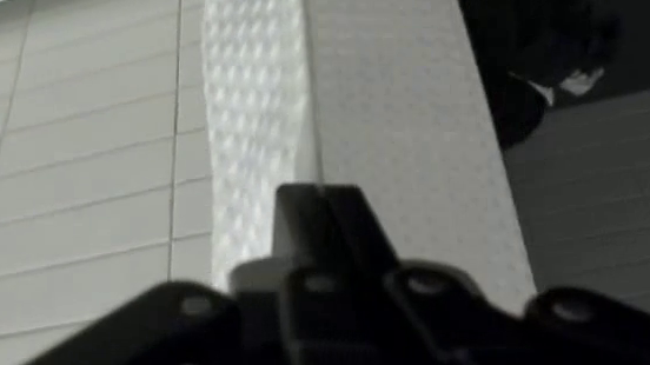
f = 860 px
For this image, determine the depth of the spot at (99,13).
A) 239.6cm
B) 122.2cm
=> B) 122.2cm
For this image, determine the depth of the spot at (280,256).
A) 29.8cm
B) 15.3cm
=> B) 15.3cm
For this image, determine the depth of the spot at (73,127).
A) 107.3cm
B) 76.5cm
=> A) 107.3cm
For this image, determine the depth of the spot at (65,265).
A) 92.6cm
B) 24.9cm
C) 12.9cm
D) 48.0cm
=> A) 92.6cm
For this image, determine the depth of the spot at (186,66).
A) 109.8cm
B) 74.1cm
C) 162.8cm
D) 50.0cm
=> A) 109.8cm
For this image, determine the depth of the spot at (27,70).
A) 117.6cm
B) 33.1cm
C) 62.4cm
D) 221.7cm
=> A) 117.6cm
